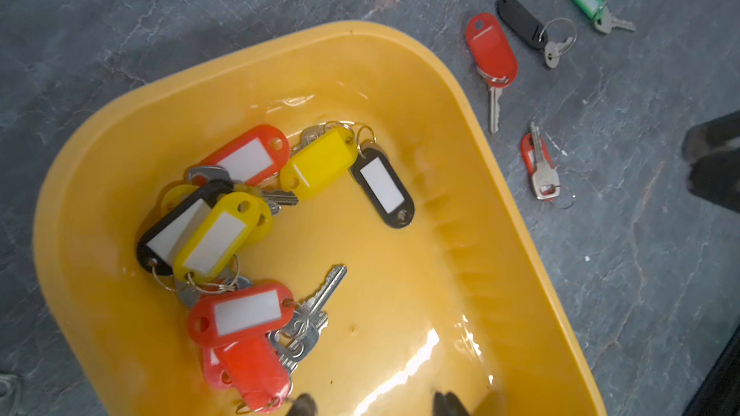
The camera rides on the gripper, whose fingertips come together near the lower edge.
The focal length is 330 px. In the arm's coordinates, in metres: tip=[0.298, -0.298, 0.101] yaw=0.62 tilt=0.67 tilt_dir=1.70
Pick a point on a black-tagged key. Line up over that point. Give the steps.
Black-tagged key: at (372, 170)
Going straight down, the gripper lands at: (317, 339)
Error right in the picture ≈ 0.031 m
Error up in the picture ≈ 0.086 m
Picture right, in the arm's axes = (cos(yaw), sin(yaw)) = (cos(0.62), sin(0.62)) = (0.814, 0.581)
Picture up, in the arm's axes = (-sin(yaw), cos(yaw)) = (-0.581, 0.814)
Move = error right × picture right + error up × picture up = 0.031 × (0.814, 0.581) + 0.086 × (-0.581, 0.814) = (-0.025, 0.088) m
Goal = tip + move = (0.298, -0.298) + (-0.025, 0.088) = (0.273, -0.210) m
Distance to move = √((-0.025)² + 0.088²) = 0.091 m
Lined up already (within 0.02 m)? 0.091 ≥ 0.02, so no
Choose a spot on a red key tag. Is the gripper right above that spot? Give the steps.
Red key tag: at (253, 157)
Going straight down, the gripper lands at: (317, 339)
Error right in the picture ≈ -0.034 m
Error up in the picture ≈ 0.085 m
Picture right, in the arm's axes = (cos(yaw), sin(yaw)) = (cos(0.62), sin(0.62)) = (0.814, 0.581)
Picture up, in the arm's axes = (-sin(yaw), cos(yaw)) = (-0.581, 0.814)
Move = error right × picture right + error up × picture up = -0.034 × (0.814, 0.581) + 0.085 × (-0.581, 0.814) = (-0.077, 0.049) m
Goal = tip + move = (0.298, -0.298) + (-0.077, 0.049) = (0.221, -0.249) m
Distance to move = √((-0.077)² + 0.049²) = 0.091 m
Lined up (within 0.02 m)? 0.091 ≥ 0.02, so no
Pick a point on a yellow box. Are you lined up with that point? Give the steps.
Yellow box: at (445, 311)
Going straight down, the gripper lands at: (317, 339)
Error right in the picture ≈ 0.082 m
Error up in the picture ≈ 0.008 m
Picture right, in the arm's axes = (cos(yaw), sin(yaw)) = (cos(0.62), sin(0.62)) = (0.814, 0.581)
Picture up, in the arm's axes = (-sin(yaw), cos(yaw)) = (-0.581, 0.814)
Move = error right × picture right + error up × picture up = 0.082 × (0.814, 0.581) + 0.008 × (-0.581, 0.814) = (0.062, 0.054) m
Goal = tip + move = (0.298, -0.298) + (0.062, 0.054) = (0.360, -0.244) m
Distance to move = √(0.062² + 0.054²) = 0.082 m
Lined up (within 0.02 m)? 0.082 ≥ 0.02, so no
